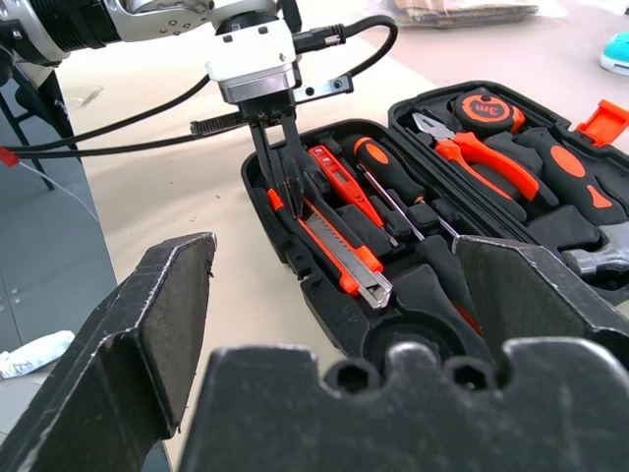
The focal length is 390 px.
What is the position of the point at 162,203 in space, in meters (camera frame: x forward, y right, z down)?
(0.338, -0.129, -0.026)

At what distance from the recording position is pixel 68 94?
0.464 meters

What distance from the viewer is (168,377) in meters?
0.066

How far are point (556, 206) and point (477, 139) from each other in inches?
3.87

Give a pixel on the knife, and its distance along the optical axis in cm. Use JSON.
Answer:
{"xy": [333, 246], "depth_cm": 26.8}

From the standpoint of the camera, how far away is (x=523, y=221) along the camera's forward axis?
284 mm

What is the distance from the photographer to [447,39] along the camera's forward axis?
21.40 inches

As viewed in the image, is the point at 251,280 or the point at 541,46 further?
the point at 541,46

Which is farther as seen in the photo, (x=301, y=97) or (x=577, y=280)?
(x=301, y=97)

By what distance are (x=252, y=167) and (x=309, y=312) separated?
13.3 centimetres

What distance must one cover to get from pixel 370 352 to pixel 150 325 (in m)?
0.183

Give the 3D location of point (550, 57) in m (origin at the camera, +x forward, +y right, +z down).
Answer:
(0.506, 0.306, -0.226)

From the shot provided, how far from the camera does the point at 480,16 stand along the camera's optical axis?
566 mm

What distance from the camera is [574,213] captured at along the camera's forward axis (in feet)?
0.939

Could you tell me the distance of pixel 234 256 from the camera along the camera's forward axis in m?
0.298

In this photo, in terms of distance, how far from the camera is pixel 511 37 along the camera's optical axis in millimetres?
545

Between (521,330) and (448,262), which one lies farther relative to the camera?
(448,262)

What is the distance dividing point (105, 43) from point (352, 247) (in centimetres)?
22.6
